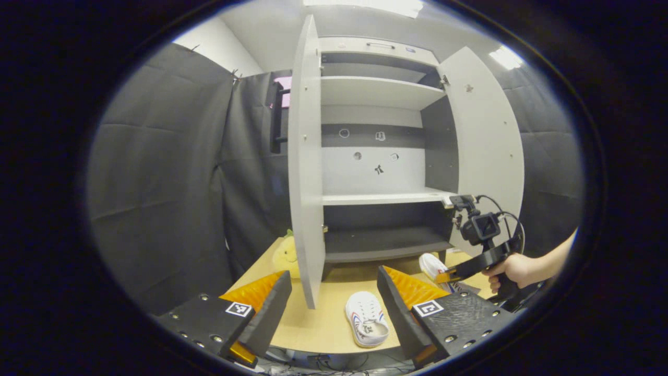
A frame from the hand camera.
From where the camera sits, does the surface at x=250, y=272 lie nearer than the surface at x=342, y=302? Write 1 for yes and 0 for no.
0
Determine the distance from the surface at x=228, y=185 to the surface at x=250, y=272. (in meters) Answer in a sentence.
The surface at x=228, y=185 and the surface at x=250, y=272 are 0.579 m apart.
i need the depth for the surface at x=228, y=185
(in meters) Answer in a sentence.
As far as I can tell, the surface at x=228, y=185 is 0.828 m from the camera.
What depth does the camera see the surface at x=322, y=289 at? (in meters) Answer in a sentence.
Seen from the camera, the surface at x=322, y=289 lies at a depth of 0.460 m.
